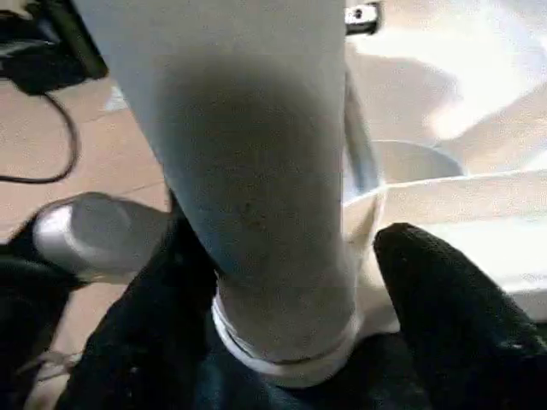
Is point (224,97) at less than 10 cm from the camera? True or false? True.
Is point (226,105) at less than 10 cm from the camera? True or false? True.
